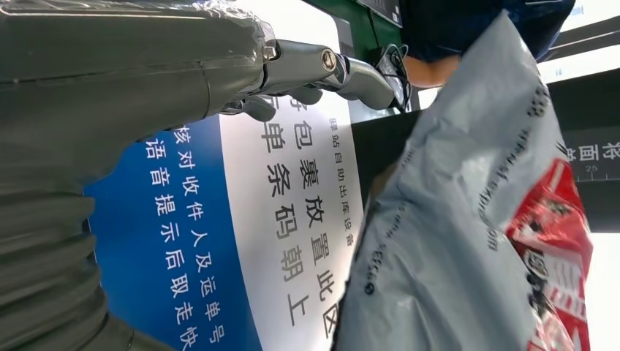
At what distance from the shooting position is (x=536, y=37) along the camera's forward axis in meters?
0.796

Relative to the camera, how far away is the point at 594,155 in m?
0.280

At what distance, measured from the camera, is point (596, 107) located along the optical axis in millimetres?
274

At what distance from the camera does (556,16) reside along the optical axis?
76.3 cm

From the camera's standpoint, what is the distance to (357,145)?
41.3cm
